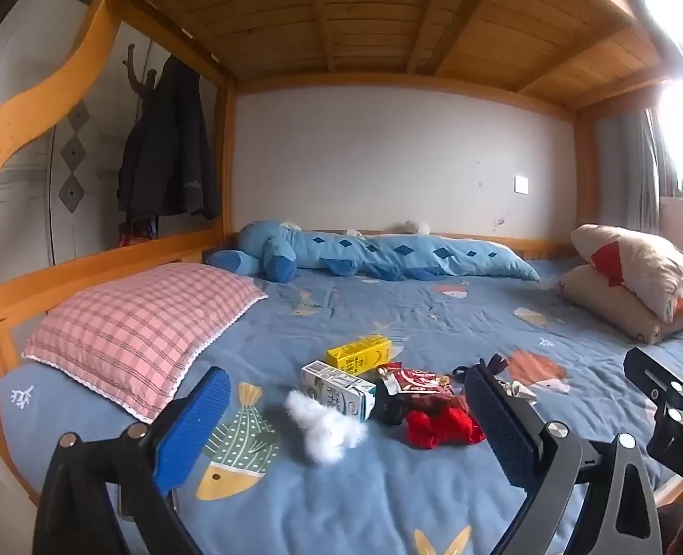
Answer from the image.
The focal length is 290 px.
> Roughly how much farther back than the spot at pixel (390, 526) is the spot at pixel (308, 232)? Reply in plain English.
The depth of the spot at pixel (308, 232) exceeds that of the spot at pixel (390, 526) by 1.08 m.
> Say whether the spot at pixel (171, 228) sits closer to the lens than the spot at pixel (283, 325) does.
No.
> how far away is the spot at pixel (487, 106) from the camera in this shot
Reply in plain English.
The spot at pixel (487, 106) has a depth from the camera of 1.22 m.
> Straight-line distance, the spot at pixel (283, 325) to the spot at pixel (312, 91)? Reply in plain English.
The actual distance between the spot at pixel (283, 325) and the spot at pixel (312, 91) is close to 1.19 m.
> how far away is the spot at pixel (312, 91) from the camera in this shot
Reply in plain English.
From the viewpoint of this photo, the spot at pixel (312, 91) is 1.26 m away.
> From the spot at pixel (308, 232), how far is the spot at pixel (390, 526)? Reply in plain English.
Going straight from the spot at pixel (308, 232) to the spot at pixel (390, 526) covers 1.18 m.
